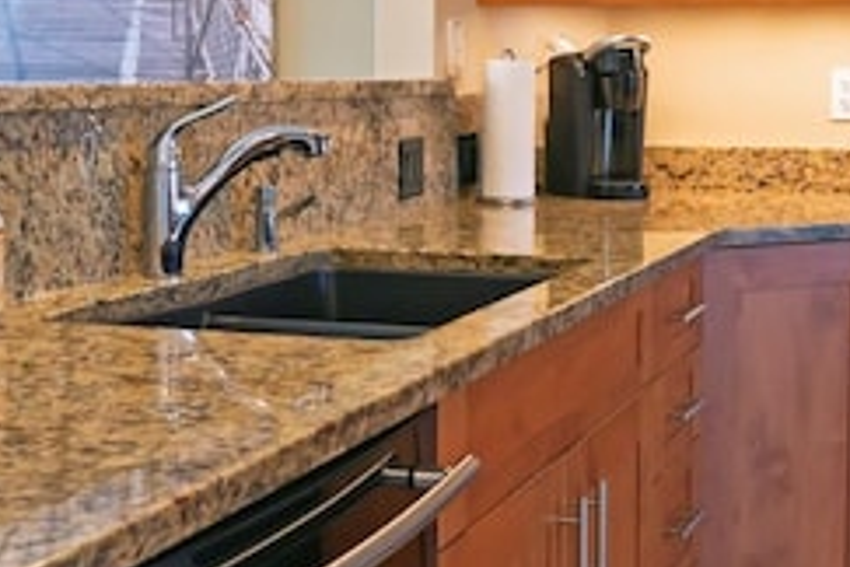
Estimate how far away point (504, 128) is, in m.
2.980
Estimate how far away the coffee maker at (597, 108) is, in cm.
315.8
